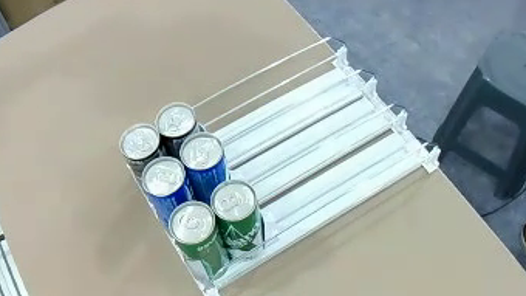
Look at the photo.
Q: Okay, the green can at x=194, y=228 versus the rack at x=321, y=149: which one's closer to the camera? Use a full sentence.
A: Of the green can at x=194, y=228 and the rack at x=321, y=149, the shallower in depth is the green can.
Q: What's the straight distance from the green can at x=194, y=228 over to the blue can at x=203, y=158, in inches? Use a full sentence.
A: The real-world distance between the green can at x=194, y=228 and the blue can at x=203, y=158 is approximately 3.5 in.
Q: For the green can at x=194, y=228, is its width over 1 in?
A: Yes
